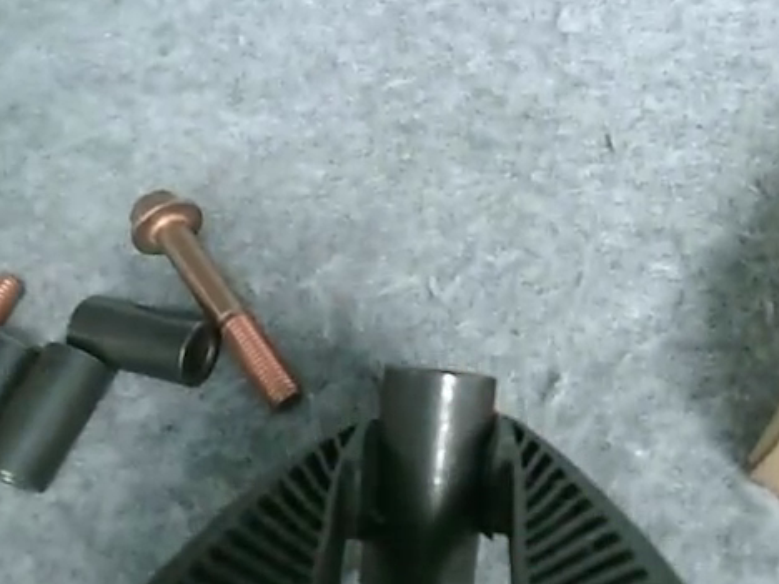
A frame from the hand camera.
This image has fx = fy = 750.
Taking the held sleeve at (423,488) as reference, the loose sleeve at (145,338) appears on the left side in the photo.
Centring the flanged bolt horizontally in the photo means moving it to the right.
the held sleeve at (423,488) is the destination; in depth from the camera, the flanged bolt goes closer
